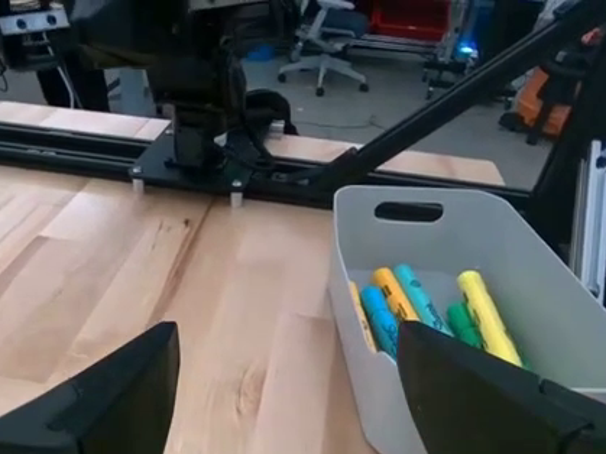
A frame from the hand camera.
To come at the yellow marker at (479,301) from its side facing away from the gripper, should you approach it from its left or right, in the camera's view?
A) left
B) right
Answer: B
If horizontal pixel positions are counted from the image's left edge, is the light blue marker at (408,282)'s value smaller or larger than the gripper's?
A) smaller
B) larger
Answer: B
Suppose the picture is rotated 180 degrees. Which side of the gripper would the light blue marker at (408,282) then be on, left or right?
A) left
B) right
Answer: A
